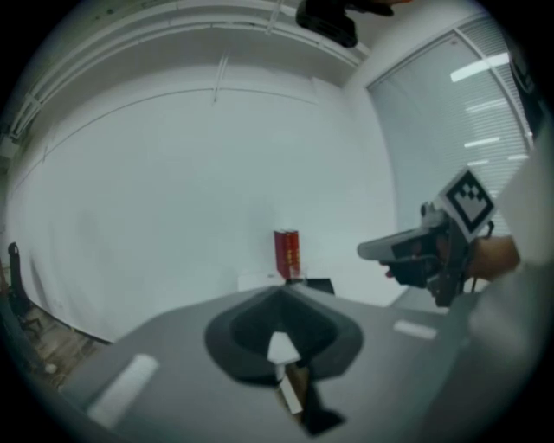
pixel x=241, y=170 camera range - 76.6 cm
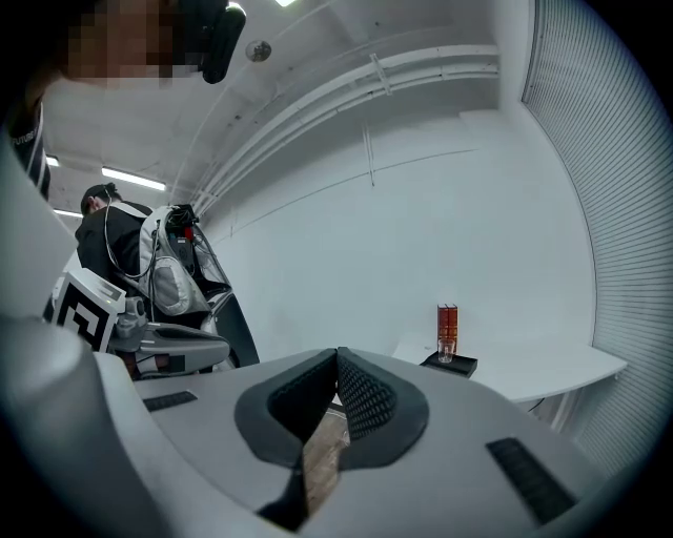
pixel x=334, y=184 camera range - 140.5 cm
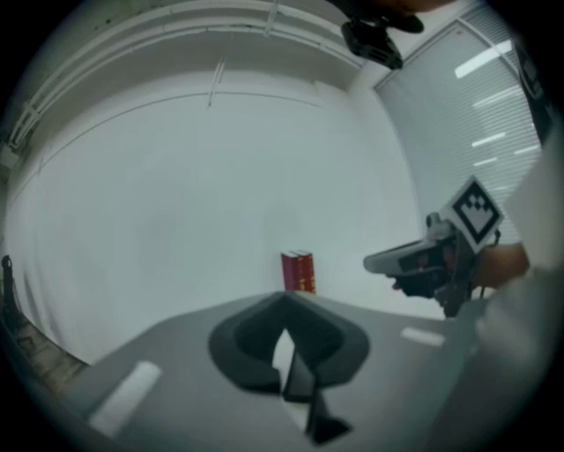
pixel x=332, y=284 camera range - 76.4 cm
